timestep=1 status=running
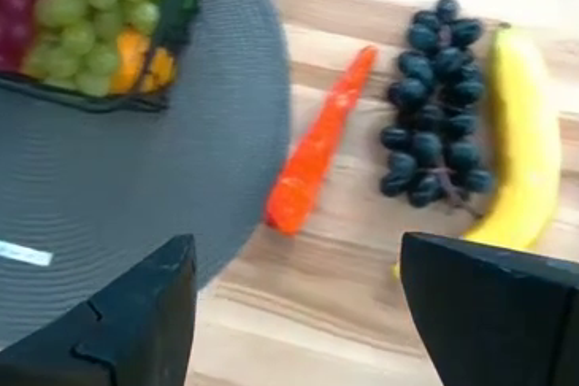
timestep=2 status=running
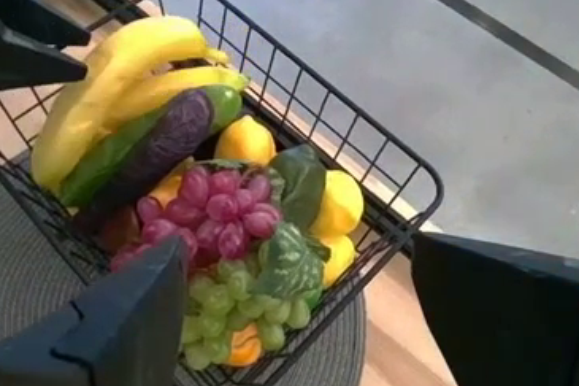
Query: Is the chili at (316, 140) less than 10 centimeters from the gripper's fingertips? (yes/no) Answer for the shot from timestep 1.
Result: no
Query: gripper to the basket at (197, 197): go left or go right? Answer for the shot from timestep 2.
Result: Left!
